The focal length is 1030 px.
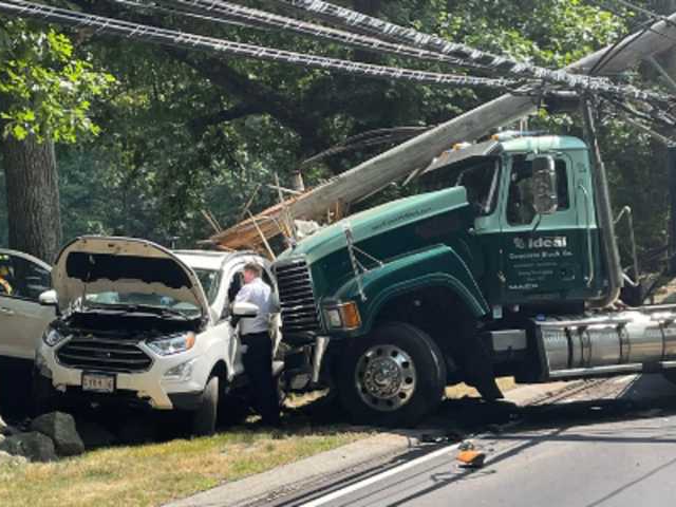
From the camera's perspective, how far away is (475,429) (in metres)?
10.9

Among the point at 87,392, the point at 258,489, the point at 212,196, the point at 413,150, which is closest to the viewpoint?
the point at 258,489

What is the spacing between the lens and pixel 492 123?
47.7ft

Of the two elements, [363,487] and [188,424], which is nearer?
[363,487]

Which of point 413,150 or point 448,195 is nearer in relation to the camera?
point 448,195

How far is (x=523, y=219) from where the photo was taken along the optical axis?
11.5 meters

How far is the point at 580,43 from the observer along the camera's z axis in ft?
66.1

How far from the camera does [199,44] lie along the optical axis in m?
8.49

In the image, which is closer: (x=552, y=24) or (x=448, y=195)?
(x=448, y=195)

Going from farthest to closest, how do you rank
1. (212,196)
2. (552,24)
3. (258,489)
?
(212,196) → (552,24) → (258,489)

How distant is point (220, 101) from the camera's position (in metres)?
22.5

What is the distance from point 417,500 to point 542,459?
1803mm

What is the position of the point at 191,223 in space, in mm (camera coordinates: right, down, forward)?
(-4835, -995, 34000)

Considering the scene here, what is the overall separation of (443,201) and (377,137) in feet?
17.6

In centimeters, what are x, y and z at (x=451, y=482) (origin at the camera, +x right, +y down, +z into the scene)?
(93, 186, 838)

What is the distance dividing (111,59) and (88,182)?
4051cm

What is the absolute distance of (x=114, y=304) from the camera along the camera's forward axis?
35.5 feet

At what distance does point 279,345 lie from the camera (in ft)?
39.3

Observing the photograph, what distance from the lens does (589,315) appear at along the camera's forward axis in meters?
11.8

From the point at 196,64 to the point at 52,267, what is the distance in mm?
9453

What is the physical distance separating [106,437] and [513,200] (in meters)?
5.12

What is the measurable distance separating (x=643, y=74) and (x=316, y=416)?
14633 mm

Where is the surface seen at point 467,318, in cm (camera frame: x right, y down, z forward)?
(144, 72, 1148)
